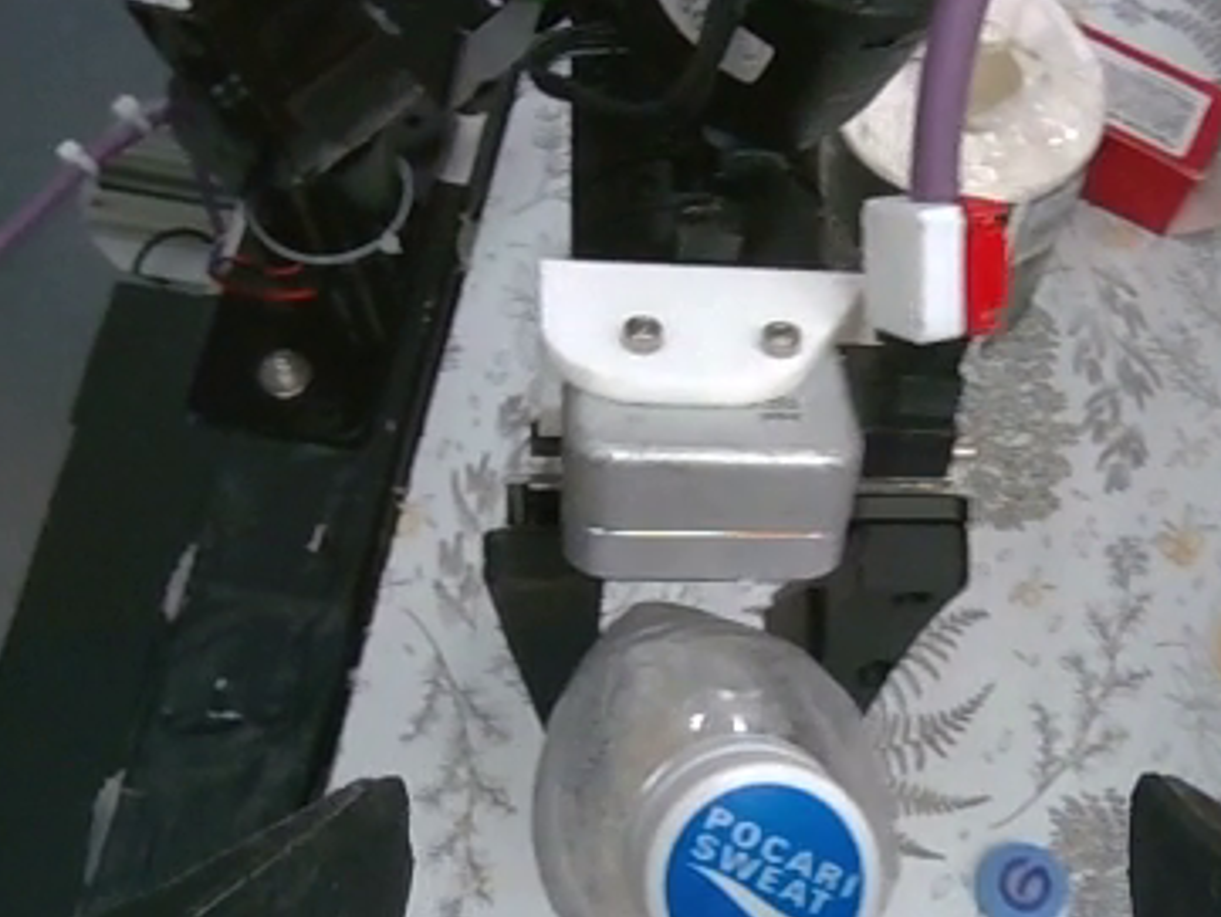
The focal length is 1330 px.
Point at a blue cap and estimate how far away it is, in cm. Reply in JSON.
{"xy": [1023, 881], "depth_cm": 46.8}
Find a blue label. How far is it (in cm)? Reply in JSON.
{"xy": [766, 881], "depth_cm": 15.9}
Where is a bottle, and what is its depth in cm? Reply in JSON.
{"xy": [715, 830], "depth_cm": 15.8}
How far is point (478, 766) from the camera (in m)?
0.474
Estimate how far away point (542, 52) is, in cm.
27.2
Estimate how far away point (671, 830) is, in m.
0.158
